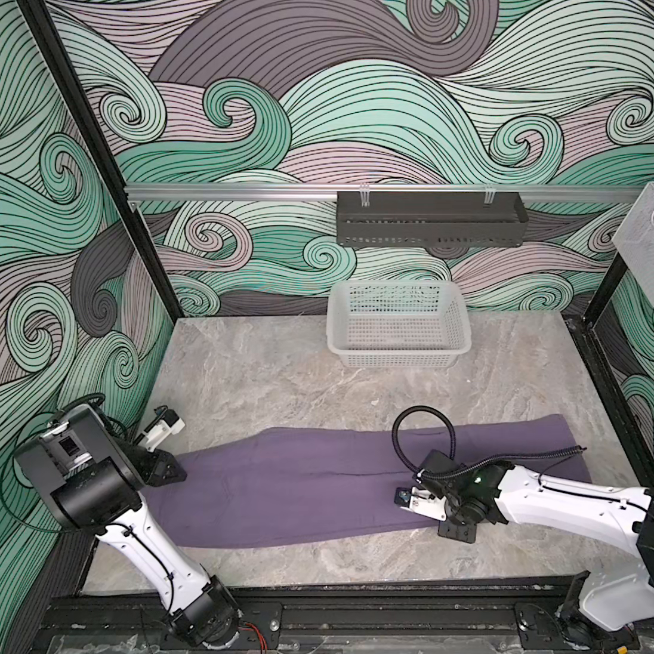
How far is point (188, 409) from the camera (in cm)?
104.2
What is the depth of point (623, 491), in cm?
49.0
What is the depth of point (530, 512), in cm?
55.5
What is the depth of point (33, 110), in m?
0.741
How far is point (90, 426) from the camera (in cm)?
54.7
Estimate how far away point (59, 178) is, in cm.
80.4
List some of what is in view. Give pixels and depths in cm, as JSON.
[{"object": "white perforated plastic basket", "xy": [369, 323], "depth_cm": 121.9}]
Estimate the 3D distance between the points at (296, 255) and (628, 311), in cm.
86.7
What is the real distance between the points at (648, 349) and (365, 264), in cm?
72.5
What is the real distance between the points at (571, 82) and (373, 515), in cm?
92.1
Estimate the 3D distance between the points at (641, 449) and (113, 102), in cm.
136.2
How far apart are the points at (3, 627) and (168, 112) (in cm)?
93.9
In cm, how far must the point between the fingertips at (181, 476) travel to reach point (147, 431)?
13.6
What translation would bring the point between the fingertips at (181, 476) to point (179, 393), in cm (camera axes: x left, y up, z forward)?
7.2, 16.1, 15.9
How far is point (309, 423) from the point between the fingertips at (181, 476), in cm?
29.2
